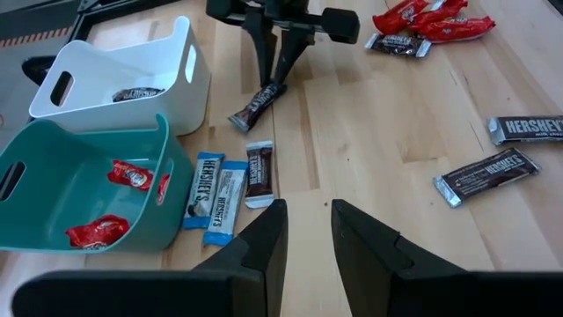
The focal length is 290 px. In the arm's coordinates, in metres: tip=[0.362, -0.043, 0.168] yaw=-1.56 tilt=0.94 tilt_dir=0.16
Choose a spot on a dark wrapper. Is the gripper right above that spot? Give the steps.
Dark wrapper: at (507, 166)
Spot straight below the gripper: (335, 285)
Error right in the picture ~ 0.165 m
Error up in the picture ~ 0.091 m
Picture right, in the arm's axes = (cos(yaw), sin(yaw)) = (cos(-1.56), sin(-1.56)) = (0.011, -1.000)
Picture up, in the arm's axes = (-sin(yaw), cos(yaw)) = (1.000, 0.011)
Move = error right * picture right + error up * picture up = 0.165 * (0.011, -1.000) + 0.091 * (1.000, 0.011) = (0.093, -0.164) m
Target = tip + move = (0.362, -0.043) + (0.093, -0.164) = (0.455, -0.207) m
Distance to move = sqrt(0.093**2 + (-0.164)**2) = 0.189 m
Lined up (within 0.02 m)? 0.189 >= 0.02, so no
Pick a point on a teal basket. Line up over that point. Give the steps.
Teal basket: at (63, 195)
Spot straight below the gripper: (335, 285)
Error right in the picture ~ -0.330 m
Error up in the picture ~ 0.115 m
Picture right, in the arm's axes = (cos(yaw), sin(yaw)) = (cos(-1.56), sin(-1.56)) = (0.011, -1.000)
Picture up, in the arm's axes = (-sin(yaw), cos(yaw)) = (1.000, 0.011)
Move = error right * picture right + error up * picture up = -0.330 * (0.011, -1.000) + 0.115 * (1.000, 0.011) = (0.111, 0.331) m
Target = tip + move = (0.362, -0.043) + (0.111, 0.331) = (0.473, 0.288) m
Distance to move = sqrt(0.111**2 + 0.331**2) = 0.349 m
Lined up to begin with (within 0.02 m)? 0.349 >= 0.02, so no
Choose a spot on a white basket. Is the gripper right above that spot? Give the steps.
White basket: at (161, 64)
Spot straight below the gripper: (335, 285)
Error right in the picture ~ -0.226 m
Error up in the picture ~ 0.308 m
Picture right, in the arm's axes = (cos(yaw), sin(yaw)) = (cos(-1.56), sin(-1.56)) = (0.011, -1.000)
Picture up, in the arm's axes = (-sin(yaw), cos(yaw)) = (1.000, 0.011)
Move = error right * picture right + error up * picture up = -0.226 * (0.011, -1.000) + 0.308 * (1.000, 0.011) = (0.306, 0.229) m
Target = tip + move = (0.362, -0.043) + (0.306, 0.229) = (0.668, 0.186) m
Distance to move = sqrt(0.306**2 + 0.229**2) = 0.382 m
Lined up (within 0.02 m)? 0.382 >= 0.02, so no
